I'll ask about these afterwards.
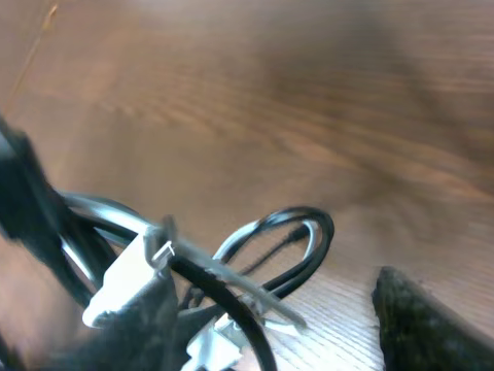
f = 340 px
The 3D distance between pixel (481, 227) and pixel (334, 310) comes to 11.9 centimetres.
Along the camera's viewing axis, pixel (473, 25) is 25.0 centimetres out.
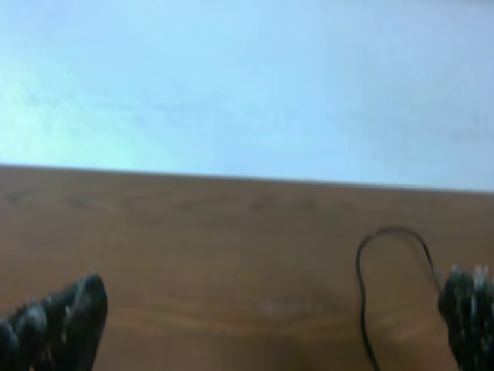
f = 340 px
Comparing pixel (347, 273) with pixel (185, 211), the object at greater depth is pixel (185, 211).
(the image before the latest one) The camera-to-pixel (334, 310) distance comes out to 25.2 centimetres.
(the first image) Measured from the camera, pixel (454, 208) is 22.4 centimetres away.
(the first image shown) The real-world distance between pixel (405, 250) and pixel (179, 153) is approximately 27.5 centimetres.
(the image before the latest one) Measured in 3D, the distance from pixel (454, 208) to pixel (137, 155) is 37.9 centimetres.
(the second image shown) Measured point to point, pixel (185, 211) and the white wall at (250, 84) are 25.5 centimetres apart.
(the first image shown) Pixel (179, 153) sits 40.9 centimetres from the camera.
